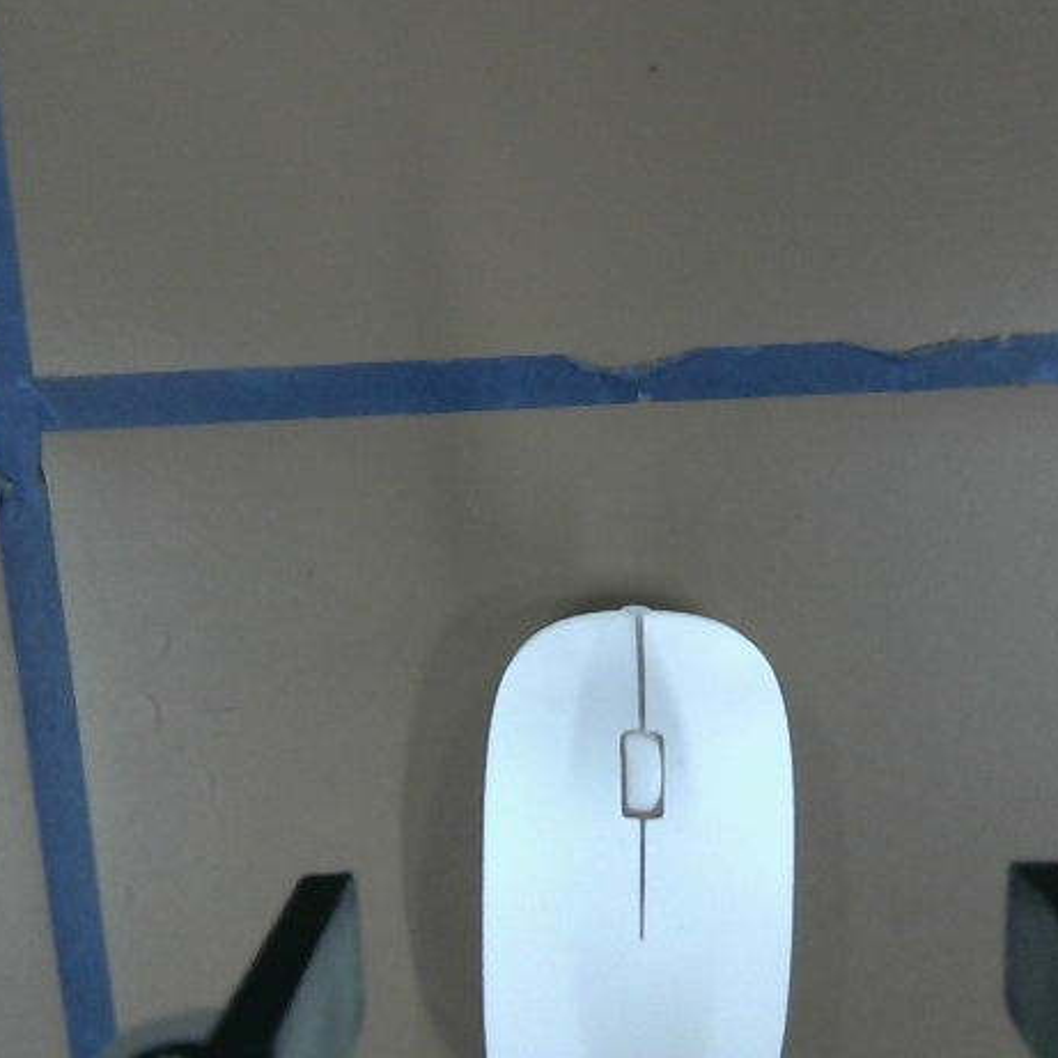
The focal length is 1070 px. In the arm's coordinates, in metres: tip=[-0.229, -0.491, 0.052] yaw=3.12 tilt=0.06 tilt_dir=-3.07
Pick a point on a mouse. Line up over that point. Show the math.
Mouse: pixel (641, 792)
Spot straight below the gripper: (650, 804)
Offset right in the picture: about -0.001 m
Offset up in the picture: about 0.003 m
Picture right, in the arm's axes = (cos(yaw), sin(yaw)) = (cos(3.12), sin(3.12)) = (-1.000, 0.022)
Picture up, in the arm's axes = (-sin(yaw), cos(yaw)) = (-0.022, -1.000)
Move = offset right * picture right + offset up * picture up = -0.001 * (-1.000, 0.022) + 0.003 * (-0.022, -1.000) = (0.001, -0.003) m
Target = tip + move = (-0.229, -0.491) + (0.001, -0.003) = (-0.228, -0.494) m
Distance to move = sqrt(0.001^2 + (-0.003)^2) = 0.003 m
Lined up to begin with (within 0.02 m)? 0.003 < 0.02, so yes
